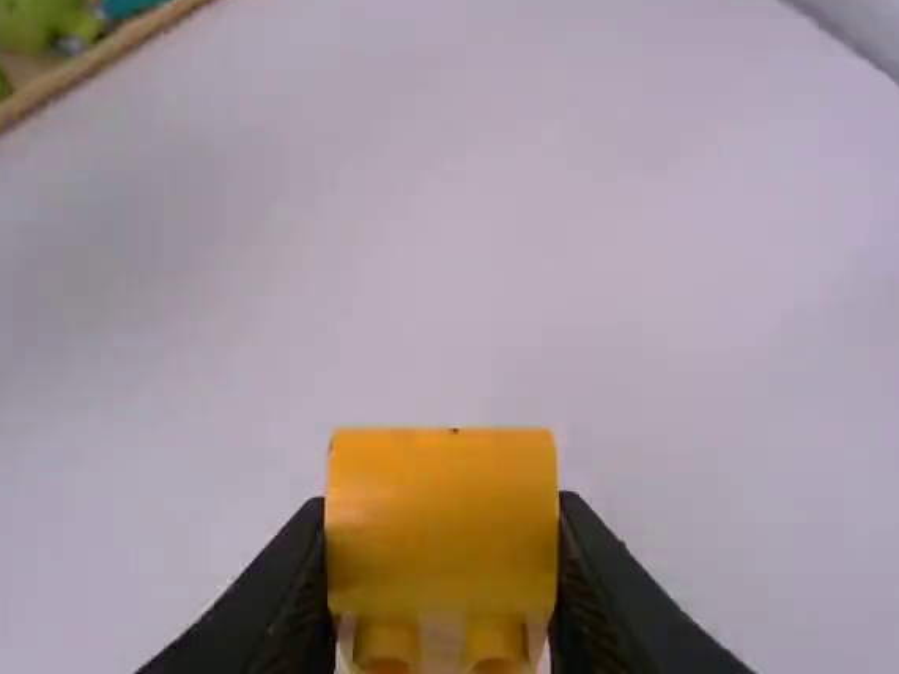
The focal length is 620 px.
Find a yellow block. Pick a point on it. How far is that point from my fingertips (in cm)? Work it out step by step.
Where the fingertips would meet: at (447, 529), depth ≈ 9.5 cm
Yellow block: at (443, 517), depth ≈ 8.3 cm
Ahead = object depth − fingertip depth = 8.3 − 9.5 = -1.2 cm
Right of the fingertips ≈ -0.1 cm
Down from the fingertips ≈ -0.6 cm
Straight-line distance = √(ahead² + right² + down²) = √((-1.2)² + (-0.1)² + (-0.6)²) = 1.3 cm
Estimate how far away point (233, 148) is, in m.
0.340
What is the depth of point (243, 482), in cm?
27.9
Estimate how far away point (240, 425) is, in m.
0.288
